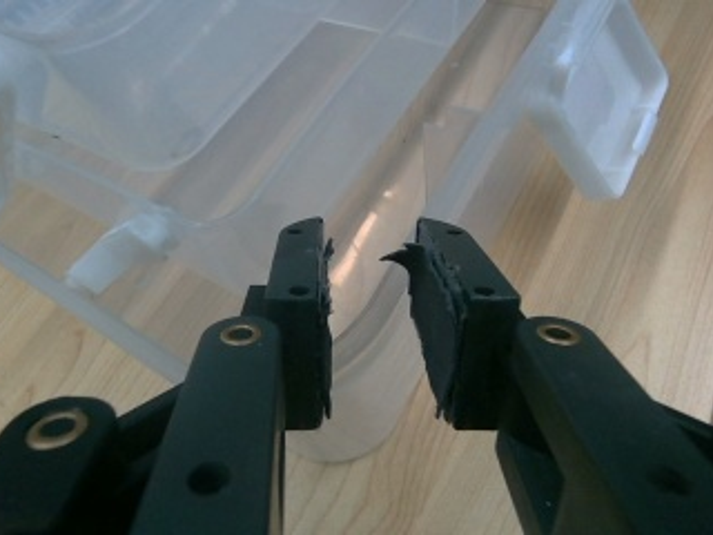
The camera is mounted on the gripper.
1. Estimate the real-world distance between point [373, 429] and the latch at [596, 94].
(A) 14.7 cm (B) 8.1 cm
(A) 14.7 cm
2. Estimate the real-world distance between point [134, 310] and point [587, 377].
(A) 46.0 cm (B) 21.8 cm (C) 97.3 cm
(B) 21.8 cm
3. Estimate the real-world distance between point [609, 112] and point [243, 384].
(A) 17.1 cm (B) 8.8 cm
(A) 17.1 cm
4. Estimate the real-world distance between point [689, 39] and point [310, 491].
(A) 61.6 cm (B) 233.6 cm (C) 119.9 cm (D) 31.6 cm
(D) 31.6 cm
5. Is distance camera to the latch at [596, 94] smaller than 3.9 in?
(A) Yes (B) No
(B) No
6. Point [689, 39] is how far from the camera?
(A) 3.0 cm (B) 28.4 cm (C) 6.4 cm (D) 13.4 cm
(B) 28.4 cm
